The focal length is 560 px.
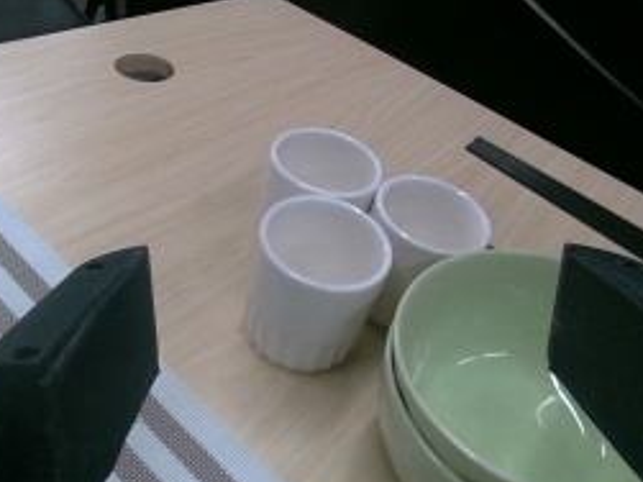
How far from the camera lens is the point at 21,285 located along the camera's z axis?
11.06 inches

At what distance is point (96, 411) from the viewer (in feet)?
0.239

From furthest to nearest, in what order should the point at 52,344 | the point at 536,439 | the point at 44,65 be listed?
1. the point at 44,65
2. the point at 536,439
3. the point at 52,344

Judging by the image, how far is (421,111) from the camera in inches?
20.72

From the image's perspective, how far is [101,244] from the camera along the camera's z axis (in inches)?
12.38

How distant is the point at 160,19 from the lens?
0.544 m

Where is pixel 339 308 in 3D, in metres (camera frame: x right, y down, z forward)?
(0.008, 0.030, 0.247)

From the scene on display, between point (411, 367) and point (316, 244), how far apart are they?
8.0cm

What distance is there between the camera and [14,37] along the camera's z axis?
0.896 meters

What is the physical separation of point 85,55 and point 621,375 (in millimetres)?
486

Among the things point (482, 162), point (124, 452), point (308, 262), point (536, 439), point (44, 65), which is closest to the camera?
point (124, 452)

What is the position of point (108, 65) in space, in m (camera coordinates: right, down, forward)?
(-0.178, -0.147, 0.458)

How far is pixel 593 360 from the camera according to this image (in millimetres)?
87

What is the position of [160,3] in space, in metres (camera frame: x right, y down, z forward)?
(-0.446, -0.653, 1.511)

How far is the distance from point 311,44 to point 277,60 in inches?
2.45

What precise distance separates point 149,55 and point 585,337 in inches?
18.76

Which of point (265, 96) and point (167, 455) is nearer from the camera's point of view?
point (167, 455)

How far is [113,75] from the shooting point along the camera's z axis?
1.472ft

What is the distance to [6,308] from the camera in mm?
269

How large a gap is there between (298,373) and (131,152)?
20.1cm

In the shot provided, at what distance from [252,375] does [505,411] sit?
0.401 ft

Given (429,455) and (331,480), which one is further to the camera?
(331,480)

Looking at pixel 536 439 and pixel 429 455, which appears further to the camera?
pixel 536 439
